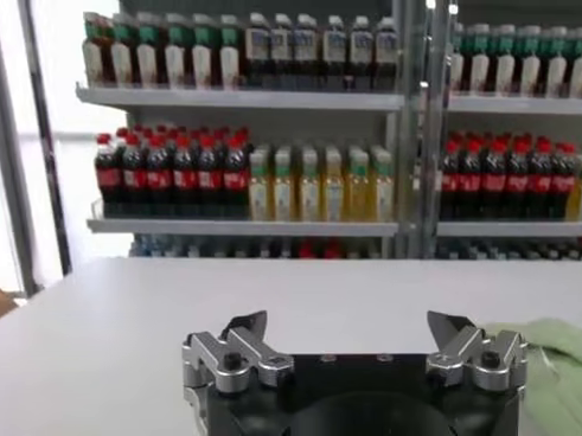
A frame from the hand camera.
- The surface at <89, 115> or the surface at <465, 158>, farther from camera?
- The surface at <89, 115>
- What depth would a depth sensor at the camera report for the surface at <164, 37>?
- 1.103m
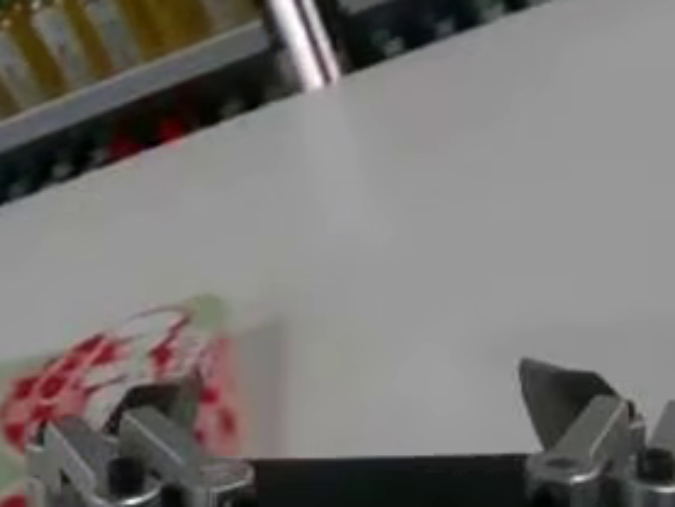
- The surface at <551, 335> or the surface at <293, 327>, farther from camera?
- The surface at <293, 327>
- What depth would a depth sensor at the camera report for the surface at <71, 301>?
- 0.470m
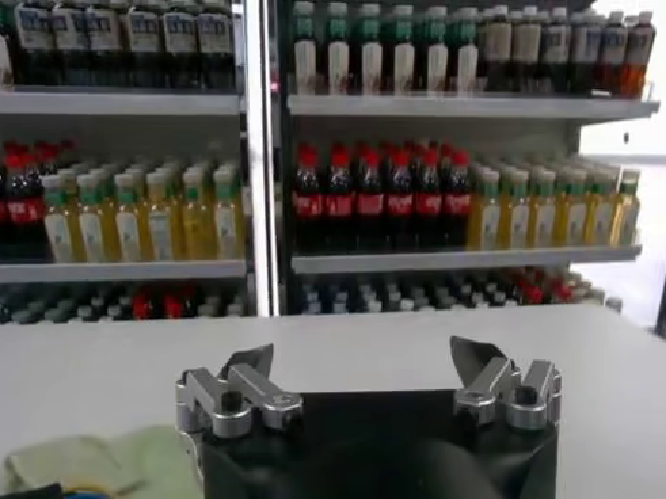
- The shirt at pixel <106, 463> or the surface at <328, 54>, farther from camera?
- The surface at <328, 54>
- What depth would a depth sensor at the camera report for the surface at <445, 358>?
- 0.474m
